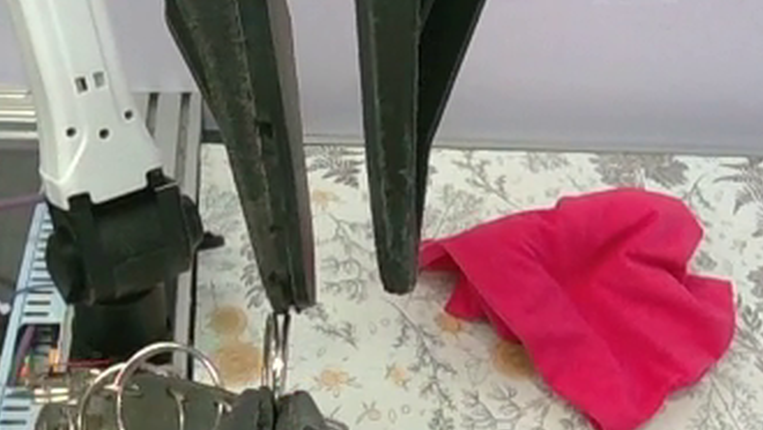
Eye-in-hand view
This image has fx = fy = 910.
Input: distance camera the magenta cloth near (588,299)
Output: 648 mm.
Input: Can you estimate how wide the magenta cloth near (588,299) actually is?
Output: 168 mm.
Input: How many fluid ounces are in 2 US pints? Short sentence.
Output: There are 32 US fluid ounces in 2 US pints.
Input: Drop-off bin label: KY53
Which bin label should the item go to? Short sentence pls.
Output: It should go to the bin labelled KY53.
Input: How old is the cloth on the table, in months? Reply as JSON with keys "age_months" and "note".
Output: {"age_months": null, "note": "can't tell the cloth's age from a photo"}
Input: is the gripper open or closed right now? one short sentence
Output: The gripper is open, with a clear gap between its fingers.
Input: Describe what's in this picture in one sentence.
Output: Two dark gripper fingers hang over a table with a floral-patterned covering, with a crumpled pinkish-red cloth on the right and a white and black robot arm part on the left.
